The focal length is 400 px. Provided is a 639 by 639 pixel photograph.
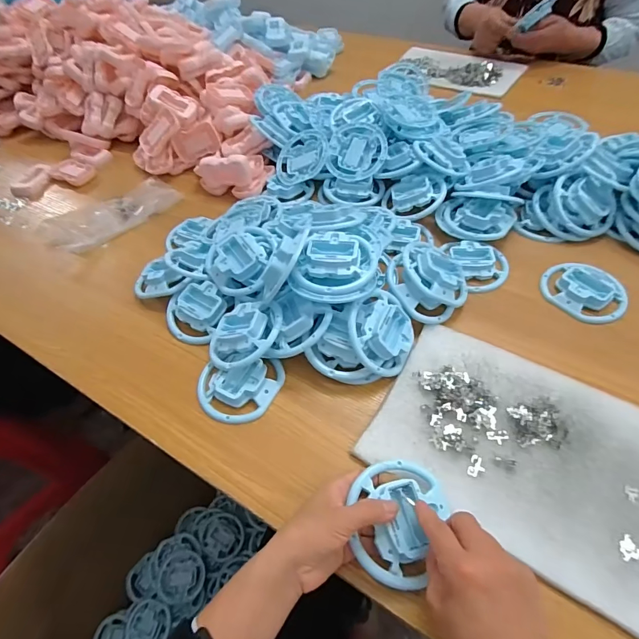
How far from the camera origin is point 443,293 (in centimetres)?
50.5

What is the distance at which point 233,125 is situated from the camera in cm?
75.6

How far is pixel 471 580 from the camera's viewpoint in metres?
0.27

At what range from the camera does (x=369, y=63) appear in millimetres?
1540

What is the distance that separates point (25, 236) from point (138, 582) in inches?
30.51

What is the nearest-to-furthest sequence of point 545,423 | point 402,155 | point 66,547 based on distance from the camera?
point 545,423
point 402,155
point 66,547

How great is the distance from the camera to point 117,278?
625 millimetres

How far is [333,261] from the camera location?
1.529 feet

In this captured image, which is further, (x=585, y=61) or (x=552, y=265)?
(x=585, y=61)

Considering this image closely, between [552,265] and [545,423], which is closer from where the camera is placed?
[545,423]

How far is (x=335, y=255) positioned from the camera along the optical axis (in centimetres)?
46.7

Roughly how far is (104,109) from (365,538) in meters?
0.94

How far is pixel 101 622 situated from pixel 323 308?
35.72 inches

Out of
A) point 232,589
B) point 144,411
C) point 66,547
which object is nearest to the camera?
point 232,589

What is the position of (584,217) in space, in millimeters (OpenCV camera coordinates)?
(384, -148, 582)

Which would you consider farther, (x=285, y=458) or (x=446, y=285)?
(x=446, y=285)

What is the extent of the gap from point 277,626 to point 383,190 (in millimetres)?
610

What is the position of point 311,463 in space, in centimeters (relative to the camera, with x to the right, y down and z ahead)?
(-0.9, 15.5, 43.0)

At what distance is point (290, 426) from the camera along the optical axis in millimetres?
451

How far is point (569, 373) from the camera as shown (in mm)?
493

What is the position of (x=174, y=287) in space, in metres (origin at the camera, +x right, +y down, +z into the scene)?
(-0.202, -0.044, 0.560)

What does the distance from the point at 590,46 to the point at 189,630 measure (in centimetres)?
132.2

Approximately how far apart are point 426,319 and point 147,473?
736 millimetres
